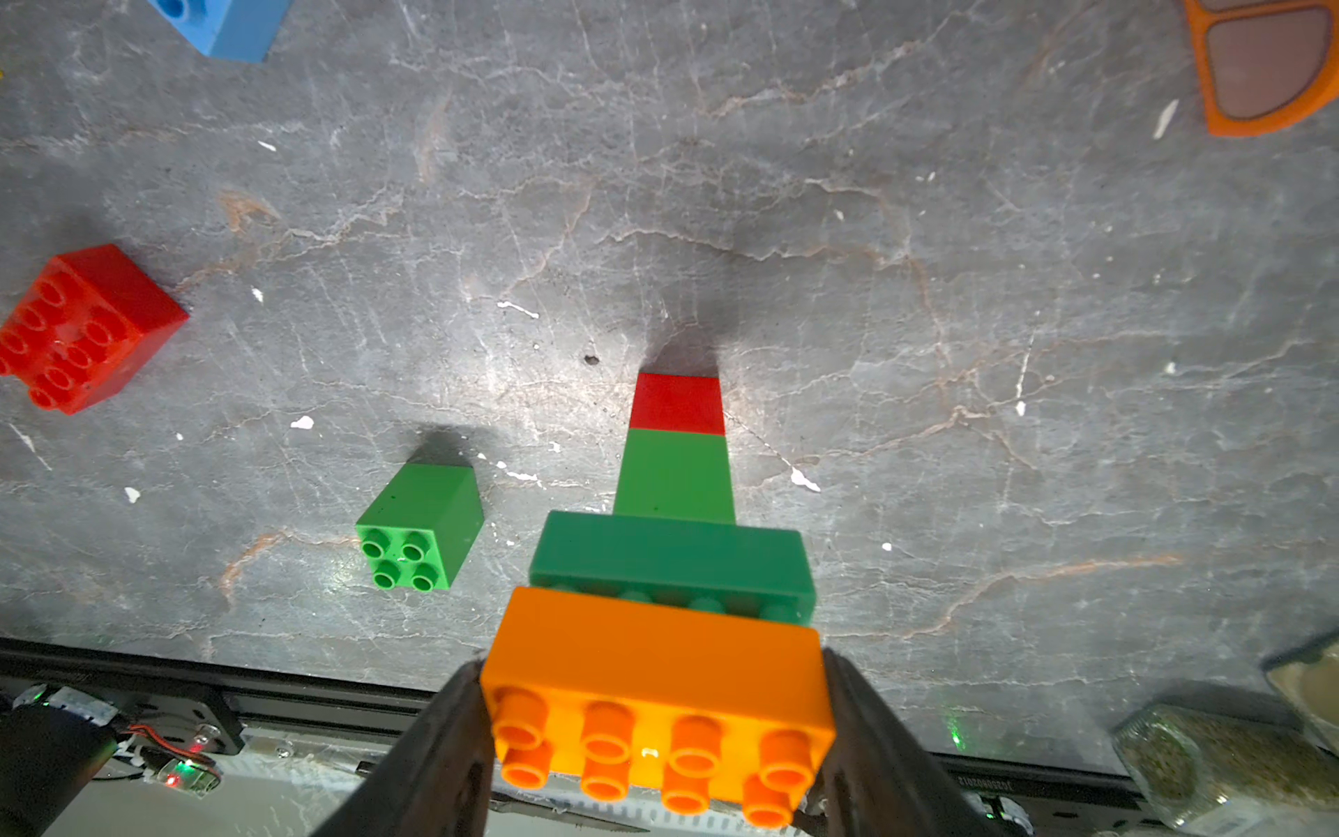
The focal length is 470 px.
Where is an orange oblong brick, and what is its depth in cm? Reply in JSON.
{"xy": [690, 669], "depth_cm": 8.7}
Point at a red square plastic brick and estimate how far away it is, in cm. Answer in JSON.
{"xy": [676, 402], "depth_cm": 16.7}
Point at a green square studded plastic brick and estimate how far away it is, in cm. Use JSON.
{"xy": [420, 524], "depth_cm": 18.2}
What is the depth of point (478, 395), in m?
0.195
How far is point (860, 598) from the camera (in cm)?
23.7
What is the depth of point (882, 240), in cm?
15.5
